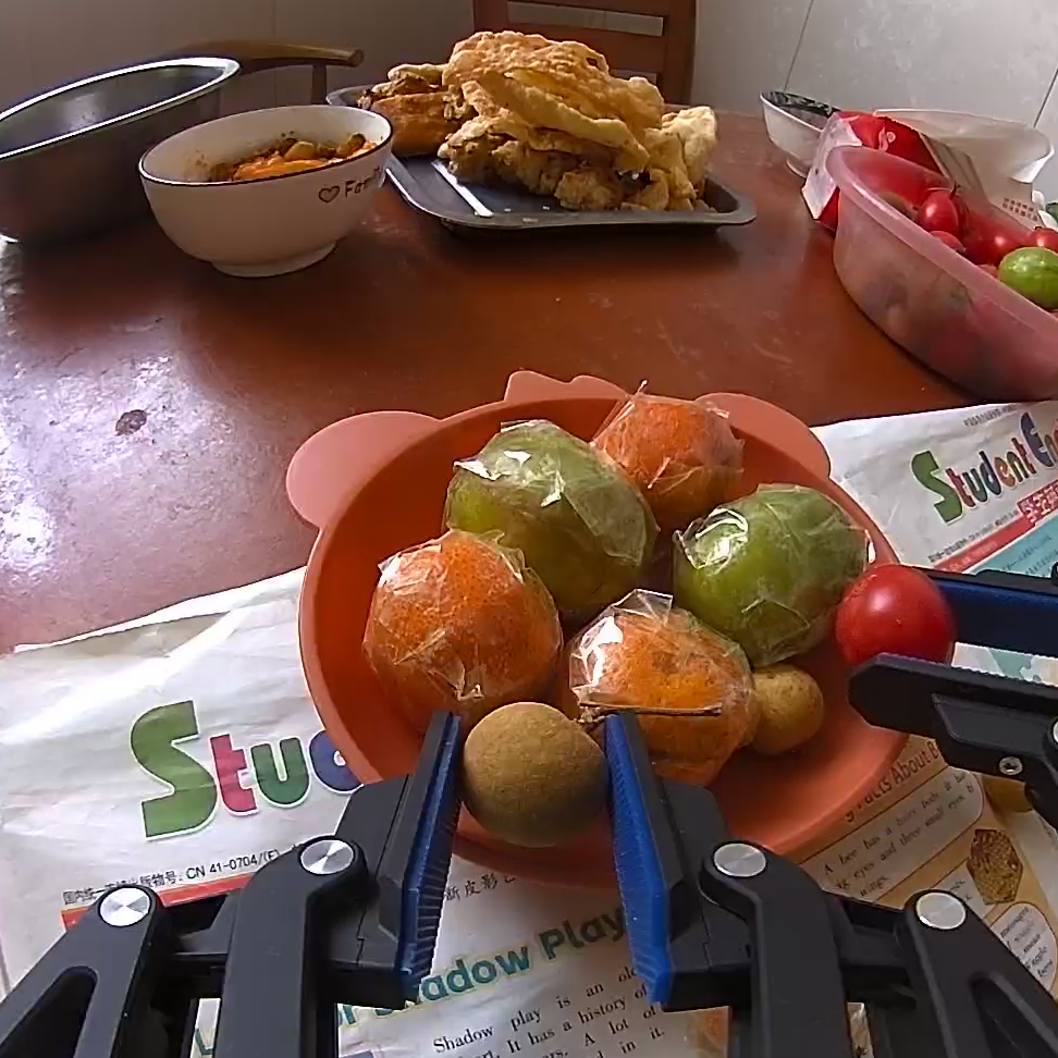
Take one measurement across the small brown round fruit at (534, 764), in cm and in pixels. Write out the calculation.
Real size ≈ 2.5 cm
Edges: (534, 702), (534, 846)
Size in pixels = 846 − 702 = 144 px
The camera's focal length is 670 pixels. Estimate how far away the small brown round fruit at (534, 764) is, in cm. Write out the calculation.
Depth = focal length × real size ÷ size in pixels = 670 × 2.5 ÷ 144 = 11.6 cm
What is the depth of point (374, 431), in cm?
17.2
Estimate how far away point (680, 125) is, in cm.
34.0
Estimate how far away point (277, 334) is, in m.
0.236
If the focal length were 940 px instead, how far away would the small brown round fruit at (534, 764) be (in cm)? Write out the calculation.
Depth = focal length × real size ÷ size in pixels = 940 × 2.5 ÷ 144 = 16.3 cm
